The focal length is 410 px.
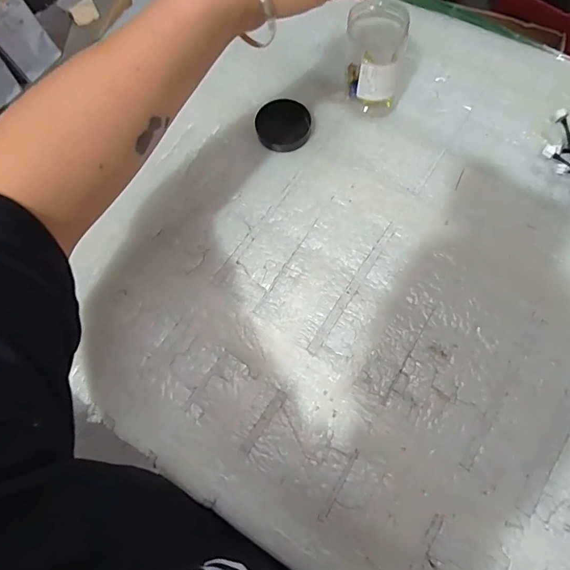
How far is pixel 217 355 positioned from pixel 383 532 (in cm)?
19.6

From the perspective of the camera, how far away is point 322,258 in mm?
395

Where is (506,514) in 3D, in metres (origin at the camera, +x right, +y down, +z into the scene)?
(0.175, 0.180, 0.319)

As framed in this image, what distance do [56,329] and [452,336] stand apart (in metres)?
0.30

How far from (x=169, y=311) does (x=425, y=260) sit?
9.61 inches

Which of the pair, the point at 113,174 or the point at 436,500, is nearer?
the point at 113,174

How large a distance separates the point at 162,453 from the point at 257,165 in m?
0.29

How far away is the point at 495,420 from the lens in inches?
13.36

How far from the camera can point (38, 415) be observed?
0.20 meters

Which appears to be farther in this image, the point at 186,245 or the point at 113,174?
the point at 186,245

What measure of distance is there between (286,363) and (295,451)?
72mm

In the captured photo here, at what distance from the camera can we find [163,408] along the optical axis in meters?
0.37

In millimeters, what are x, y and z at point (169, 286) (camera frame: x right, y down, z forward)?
(-107, 1, 400)

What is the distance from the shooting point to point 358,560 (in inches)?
12.58

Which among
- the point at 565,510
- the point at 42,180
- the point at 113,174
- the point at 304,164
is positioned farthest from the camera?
the point at 304,164

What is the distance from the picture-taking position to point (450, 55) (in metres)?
0.46

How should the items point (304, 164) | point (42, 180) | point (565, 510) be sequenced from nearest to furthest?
point (42, 180), point (565, 510), point (304, 164)

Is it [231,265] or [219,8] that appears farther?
[231,265]

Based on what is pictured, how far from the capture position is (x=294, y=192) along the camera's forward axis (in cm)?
42.0

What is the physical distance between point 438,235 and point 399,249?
4.1cm

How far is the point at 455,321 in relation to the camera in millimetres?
365

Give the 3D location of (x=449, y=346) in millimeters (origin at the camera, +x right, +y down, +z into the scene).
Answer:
(147, 54, 359)

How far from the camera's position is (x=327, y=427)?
350 mm
